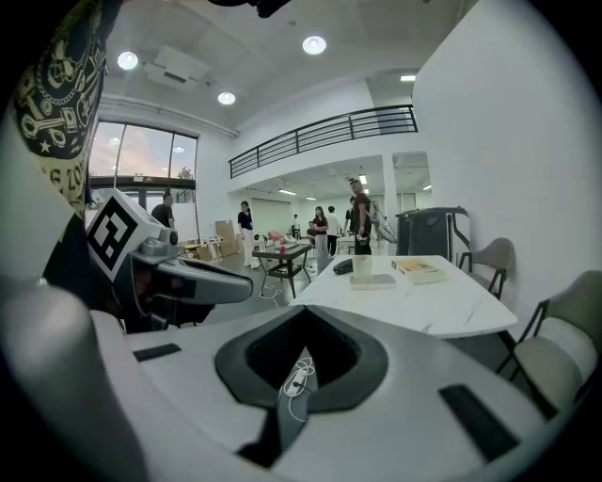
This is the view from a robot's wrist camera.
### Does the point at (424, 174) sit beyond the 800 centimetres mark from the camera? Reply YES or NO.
NO.

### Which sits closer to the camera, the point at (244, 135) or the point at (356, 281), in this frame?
The point at (356, 281).

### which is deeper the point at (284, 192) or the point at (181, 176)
The point at (284, 192).

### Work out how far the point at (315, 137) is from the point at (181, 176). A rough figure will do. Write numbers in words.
Four hundred fifty-seven centimetres.

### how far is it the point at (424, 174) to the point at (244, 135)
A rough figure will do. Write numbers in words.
Six hundred eighty-six centimetres.

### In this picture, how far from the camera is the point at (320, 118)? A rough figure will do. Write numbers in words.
Three hundred twenty-three centimetres.

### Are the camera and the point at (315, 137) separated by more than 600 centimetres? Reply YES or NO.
NO.

